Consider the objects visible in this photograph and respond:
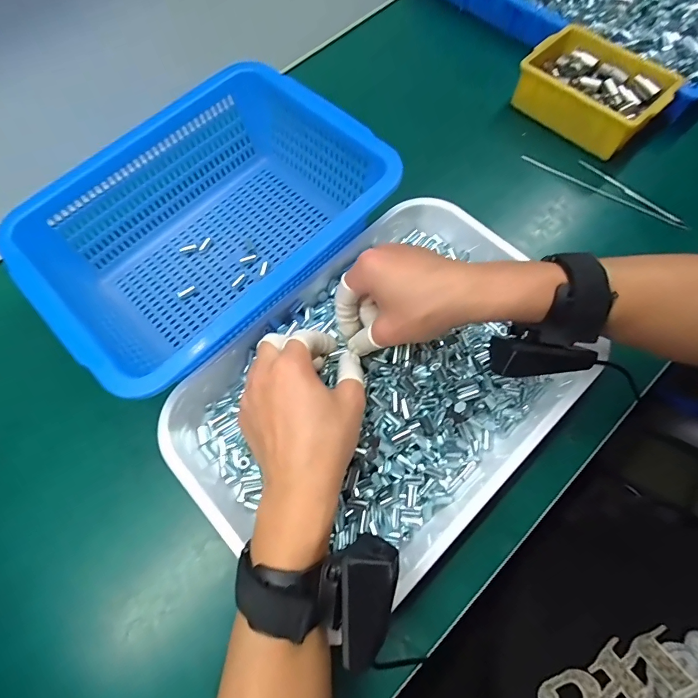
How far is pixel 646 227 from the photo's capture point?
429 millimetres

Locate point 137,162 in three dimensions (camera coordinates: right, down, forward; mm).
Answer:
(-209, -185, 389)

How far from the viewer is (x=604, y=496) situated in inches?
17.73

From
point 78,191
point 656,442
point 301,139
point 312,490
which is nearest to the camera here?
point 312,490

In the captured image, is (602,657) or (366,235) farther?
(366,235)

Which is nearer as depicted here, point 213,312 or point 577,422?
point 577,422

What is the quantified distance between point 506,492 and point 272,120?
43.7cm

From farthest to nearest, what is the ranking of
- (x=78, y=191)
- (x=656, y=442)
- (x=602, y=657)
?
(x=656, y=442) → (x=78, y=191) → (x=602, y=657)

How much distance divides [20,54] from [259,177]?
419mm

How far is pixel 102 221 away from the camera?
15.66 inches

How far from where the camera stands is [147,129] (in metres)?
0.384

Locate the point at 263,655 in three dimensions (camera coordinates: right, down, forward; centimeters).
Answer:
(-5.0, 17.7, 23.2)

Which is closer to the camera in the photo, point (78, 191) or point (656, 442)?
point (78, 191)

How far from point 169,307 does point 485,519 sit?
14.28 inches

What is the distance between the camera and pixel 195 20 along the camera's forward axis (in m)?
0.601

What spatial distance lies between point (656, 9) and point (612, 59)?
115mm

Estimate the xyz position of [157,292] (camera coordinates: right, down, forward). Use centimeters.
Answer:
(-20.4, -6.1, 42.0)

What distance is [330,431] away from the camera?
256 mm

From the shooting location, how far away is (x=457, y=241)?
1.347ft

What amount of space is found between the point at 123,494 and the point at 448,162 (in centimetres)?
61.3

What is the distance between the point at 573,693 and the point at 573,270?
298mm

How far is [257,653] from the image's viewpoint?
23.4 centimetres

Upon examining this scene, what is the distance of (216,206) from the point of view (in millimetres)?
455
